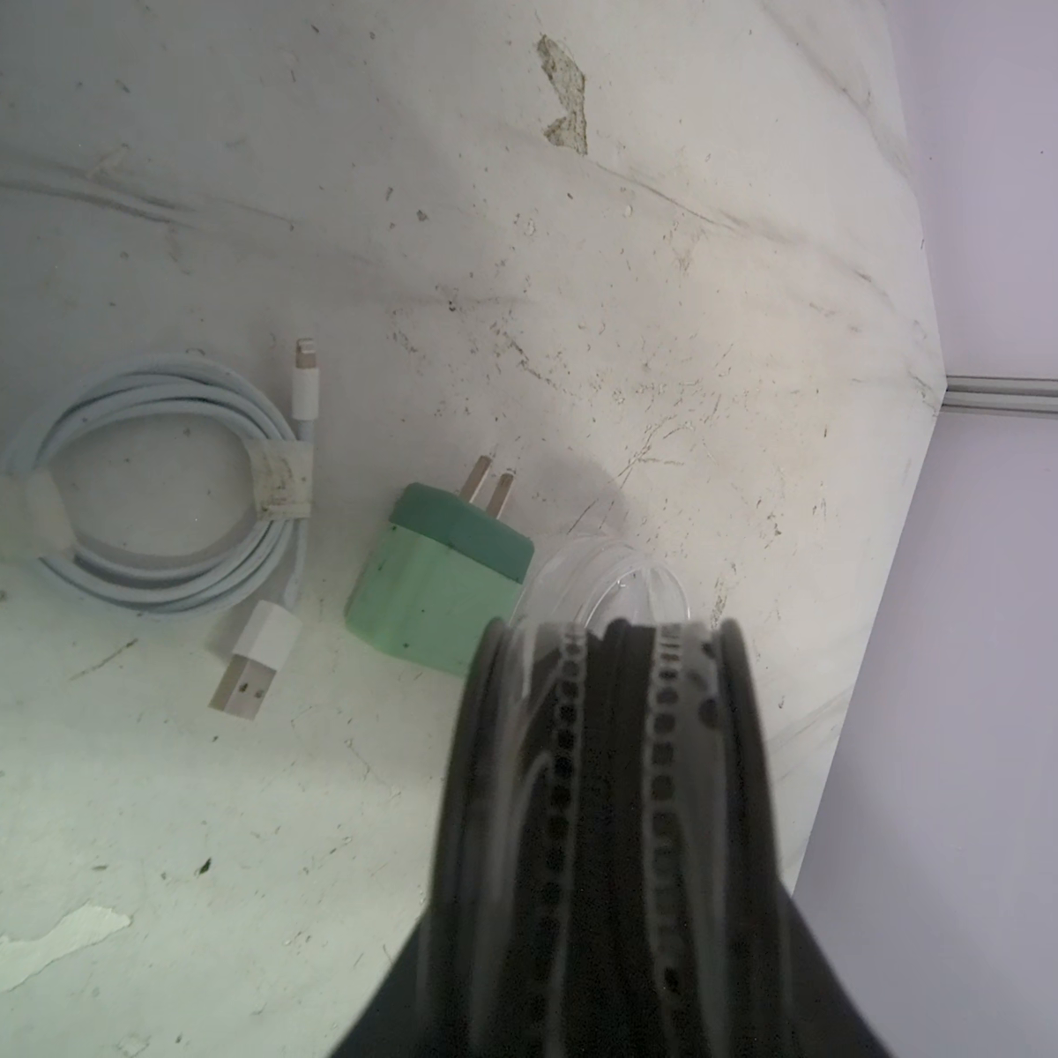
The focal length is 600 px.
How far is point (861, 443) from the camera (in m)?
0.509
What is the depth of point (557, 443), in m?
0.233
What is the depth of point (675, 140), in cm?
25.5
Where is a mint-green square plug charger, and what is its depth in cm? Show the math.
Position in the image: (450, 560)
Edges: (386, 530), (519, 595)
Size in pixels = √((519 - 386)² + (595 - 530)²) = 148 px
Actual size ≈ 4.4 cm
Depth = focal length · actual size / size in pixels = 600 · 4.4 / 148 = 17.8 cm
